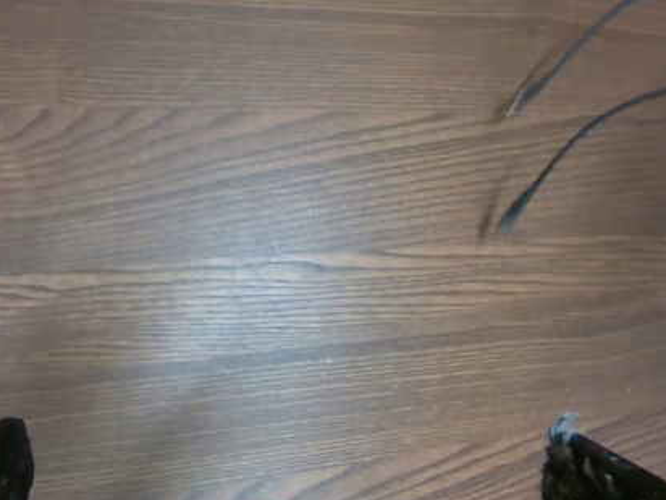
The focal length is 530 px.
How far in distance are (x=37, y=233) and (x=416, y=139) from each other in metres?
0.312

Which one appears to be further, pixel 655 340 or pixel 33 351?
pixel 655 340

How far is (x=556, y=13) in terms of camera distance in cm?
54.3

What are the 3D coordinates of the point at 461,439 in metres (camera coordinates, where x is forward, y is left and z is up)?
(0.429, -0.103, -0.154)

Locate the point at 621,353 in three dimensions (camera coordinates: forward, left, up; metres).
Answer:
(0.493, -0.262, -0.095)

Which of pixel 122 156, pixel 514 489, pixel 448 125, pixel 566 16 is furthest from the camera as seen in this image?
pixel 566 16

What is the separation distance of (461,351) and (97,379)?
0.285m

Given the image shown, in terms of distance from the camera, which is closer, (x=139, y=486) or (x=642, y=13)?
(x=139, y=486)

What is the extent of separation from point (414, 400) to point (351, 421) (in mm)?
56

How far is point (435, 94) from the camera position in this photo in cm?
48.0

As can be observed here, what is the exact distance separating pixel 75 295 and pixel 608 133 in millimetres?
506

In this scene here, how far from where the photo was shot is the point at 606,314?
49.6 centimetres

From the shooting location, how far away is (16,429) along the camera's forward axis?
3.39 inches

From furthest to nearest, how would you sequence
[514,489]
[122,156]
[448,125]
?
[448,125]
[514,489]
[122,156]

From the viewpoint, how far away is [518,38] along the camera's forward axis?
52.2 cm

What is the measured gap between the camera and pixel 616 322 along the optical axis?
498mm

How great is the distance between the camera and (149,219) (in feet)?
1.250

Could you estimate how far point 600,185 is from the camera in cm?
52.1

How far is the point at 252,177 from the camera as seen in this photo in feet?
1.354

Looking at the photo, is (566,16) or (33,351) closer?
(33,351)

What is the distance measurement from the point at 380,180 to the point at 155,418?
25.7 centimetres

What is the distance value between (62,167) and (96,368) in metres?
0.146

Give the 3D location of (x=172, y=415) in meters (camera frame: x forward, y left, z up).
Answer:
(0.362, 0.114, -0.117)
